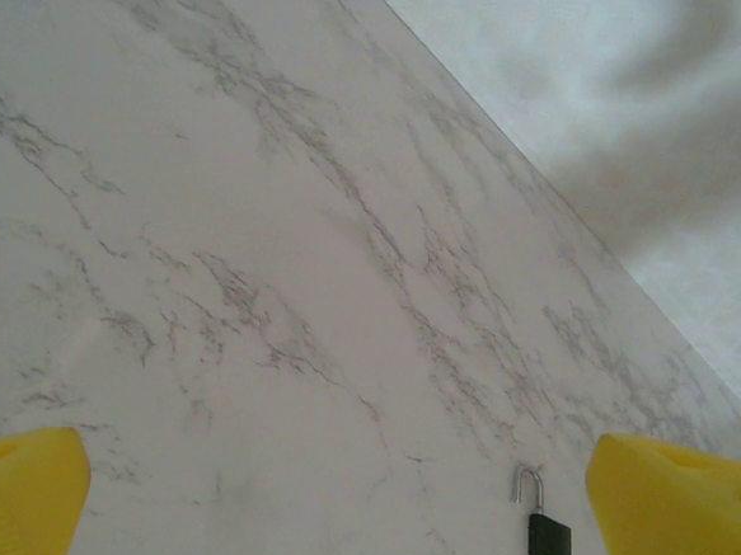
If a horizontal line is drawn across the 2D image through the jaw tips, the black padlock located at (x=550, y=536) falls below it.
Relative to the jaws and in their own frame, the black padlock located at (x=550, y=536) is 13.8 cm right, 21.7 cm down and 13.8 cm forward.
